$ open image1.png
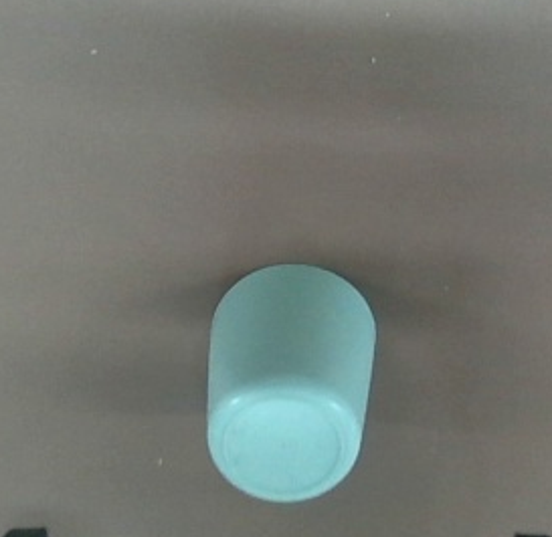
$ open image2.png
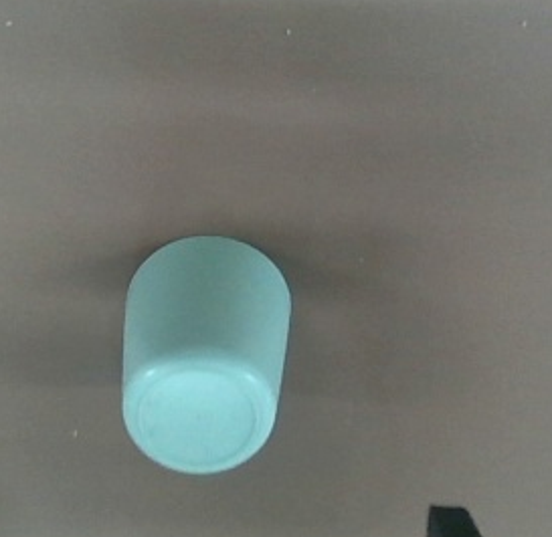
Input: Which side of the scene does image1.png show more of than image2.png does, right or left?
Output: left
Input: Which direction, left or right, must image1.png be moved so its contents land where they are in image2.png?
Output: left
